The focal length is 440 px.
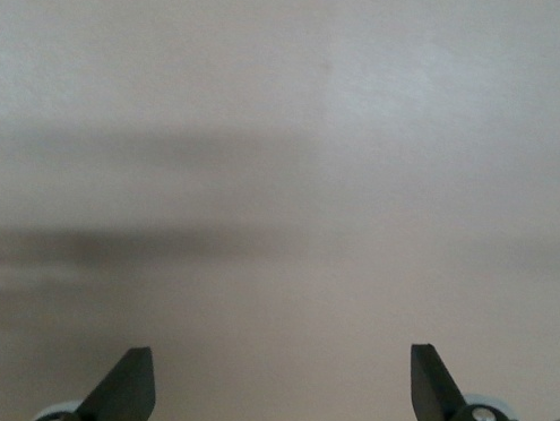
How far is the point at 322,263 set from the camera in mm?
419

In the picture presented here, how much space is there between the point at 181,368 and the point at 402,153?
0.987 ft

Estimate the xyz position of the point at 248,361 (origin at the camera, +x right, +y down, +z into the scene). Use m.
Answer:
(-0.031, 0.150, 0.444)

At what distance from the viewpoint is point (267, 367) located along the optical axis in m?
0.45

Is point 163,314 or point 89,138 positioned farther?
point 163,314

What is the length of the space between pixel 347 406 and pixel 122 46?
406 mm

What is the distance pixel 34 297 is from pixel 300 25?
356 millimetres

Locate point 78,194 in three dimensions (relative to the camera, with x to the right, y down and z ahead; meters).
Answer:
(-0.184, -0.015, 0.413)

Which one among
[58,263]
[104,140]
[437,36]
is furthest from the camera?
[58,263]

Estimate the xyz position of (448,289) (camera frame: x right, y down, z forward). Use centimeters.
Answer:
(16.5, 7.7, 42.0)

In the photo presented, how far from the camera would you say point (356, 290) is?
0.42 meters

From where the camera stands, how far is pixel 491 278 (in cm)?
41.5

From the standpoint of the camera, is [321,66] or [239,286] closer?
[321,66]

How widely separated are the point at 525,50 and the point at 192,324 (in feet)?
1.31

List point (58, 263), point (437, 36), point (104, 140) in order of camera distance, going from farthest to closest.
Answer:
point (58, 263)
point (104, 140)
point (437, 36)

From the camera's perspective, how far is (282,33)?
1.228ft

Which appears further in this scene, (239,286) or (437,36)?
(239,286)

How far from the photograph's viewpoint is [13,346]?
0.45 metres

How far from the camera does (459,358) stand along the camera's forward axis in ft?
1.43

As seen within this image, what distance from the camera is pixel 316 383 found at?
17.59 inches

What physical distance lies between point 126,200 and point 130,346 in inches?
5.76

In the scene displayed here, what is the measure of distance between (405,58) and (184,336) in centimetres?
33.5

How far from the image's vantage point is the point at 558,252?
1.333 ft
